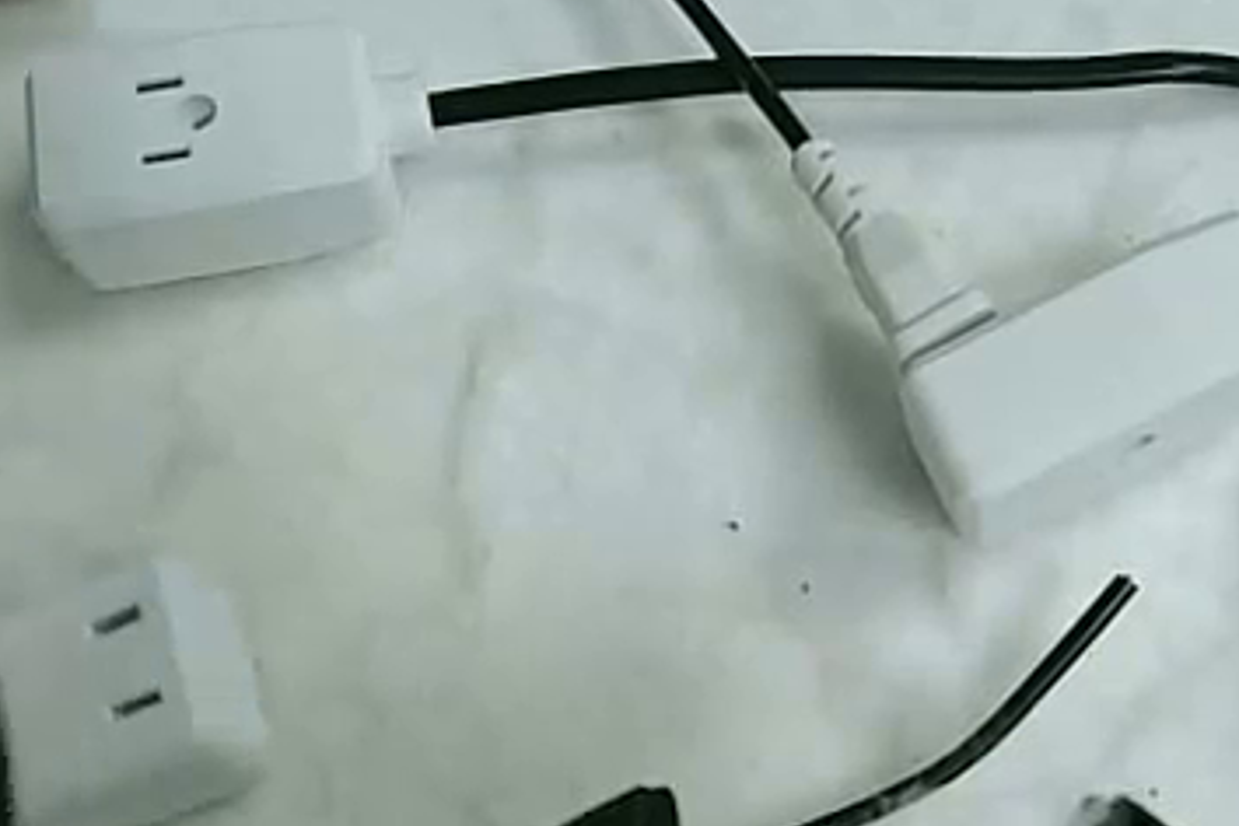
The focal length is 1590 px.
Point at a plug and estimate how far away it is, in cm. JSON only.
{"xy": [218, 152], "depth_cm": 23.0}
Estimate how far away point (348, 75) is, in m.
0.233
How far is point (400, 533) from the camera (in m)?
0.232
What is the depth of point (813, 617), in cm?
22.2
